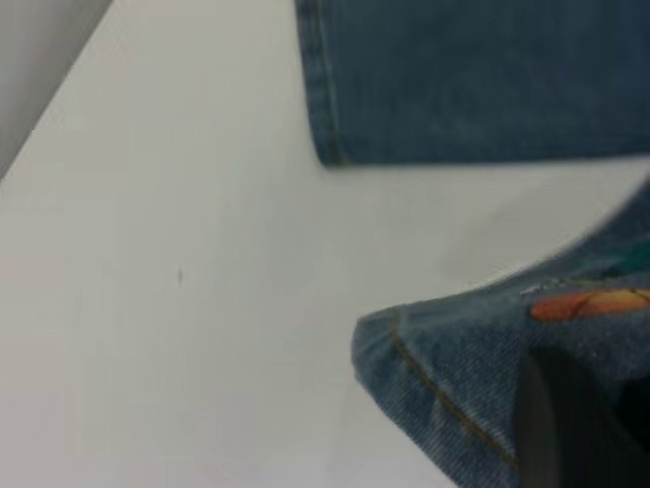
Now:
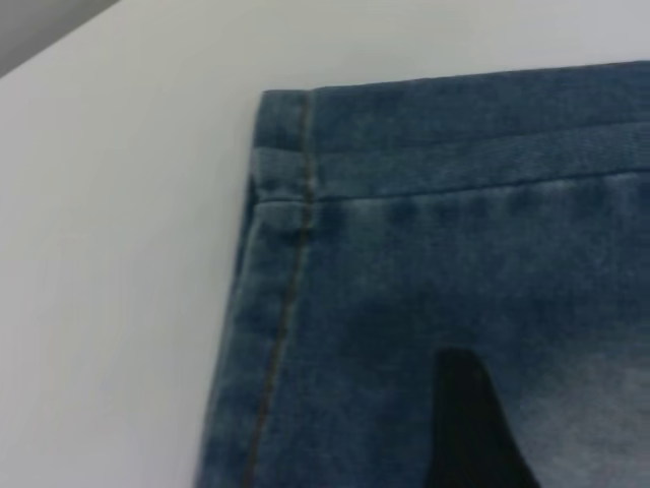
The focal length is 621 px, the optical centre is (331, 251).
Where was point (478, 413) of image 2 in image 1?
on the gripper
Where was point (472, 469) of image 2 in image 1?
on the gripper
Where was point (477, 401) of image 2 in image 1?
on the gripper
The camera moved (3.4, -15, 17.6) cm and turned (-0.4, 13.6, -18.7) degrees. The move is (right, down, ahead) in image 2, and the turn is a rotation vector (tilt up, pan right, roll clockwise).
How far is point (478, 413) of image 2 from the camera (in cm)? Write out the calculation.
Match in image 1: it moves with the camera, so can't triangulate
Estimated depth ~ 10.0 cm
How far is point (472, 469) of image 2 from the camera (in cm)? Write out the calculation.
Match in image 1: it moves with the camera, so can't triangulate
Estimated depth ~ 8.5 cm
